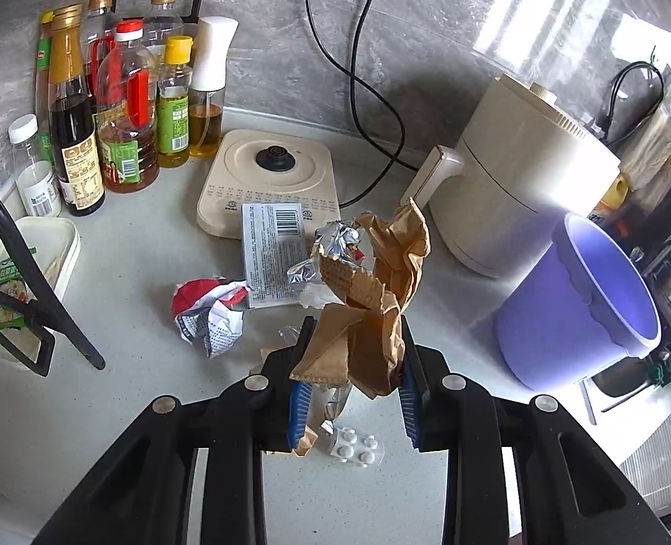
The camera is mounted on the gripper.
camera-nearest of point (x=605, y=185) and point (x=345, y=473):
point (x=345, y=473)
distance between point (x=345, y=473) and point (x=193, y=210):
33.1 centimetres
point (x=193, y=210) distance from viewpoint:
35.3 centimetres
